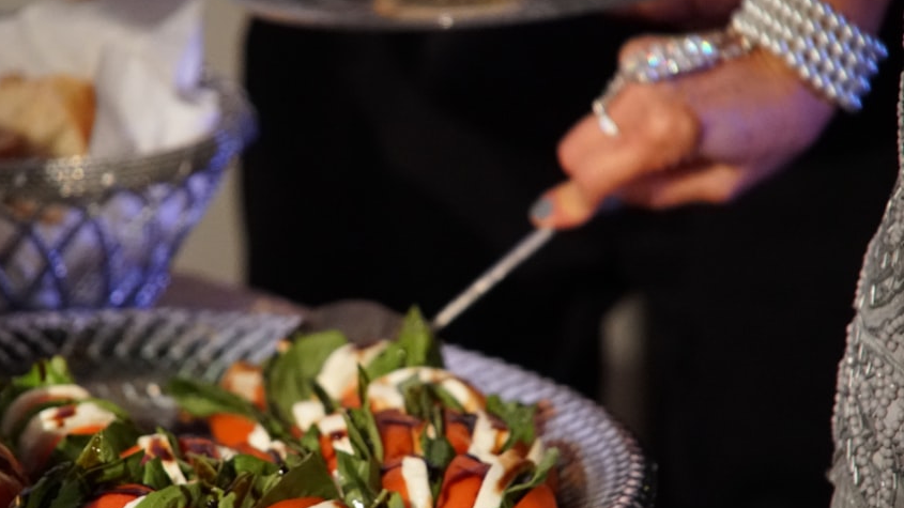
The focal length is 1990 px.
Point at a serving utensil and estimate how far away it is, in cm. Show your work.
Position in the image: (391, 320)
Opposite edges: (307, 331), (553, 234)
Span in the image = sqrt((553 - 307)**2 + (331 - 234)**2) = 264 px
Physical span ~ 16.5 cm
Depth = focal length * physical span / span in the image = 1990 * 16.5 / 264 = 124.4 cm
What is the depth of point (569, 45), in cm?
178.7
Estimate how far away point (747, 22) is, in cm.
131.8
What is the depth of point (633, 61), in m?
1.33
